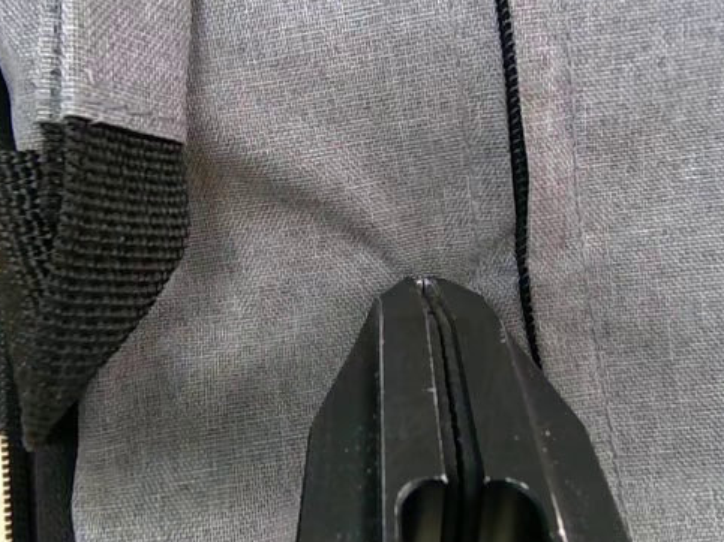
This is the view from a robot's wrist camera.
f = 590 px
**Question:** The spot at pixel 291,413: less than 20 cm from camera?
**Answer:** yep

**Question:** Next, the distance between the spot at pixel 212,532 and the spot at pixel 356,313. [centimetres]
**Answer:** 4.2 cm

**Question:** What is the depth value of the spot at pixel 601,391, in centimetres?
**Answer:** 9.2 cm

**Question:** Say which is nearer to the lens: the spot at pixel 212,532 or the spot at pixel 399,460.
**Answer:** the spot at pixel 399,460

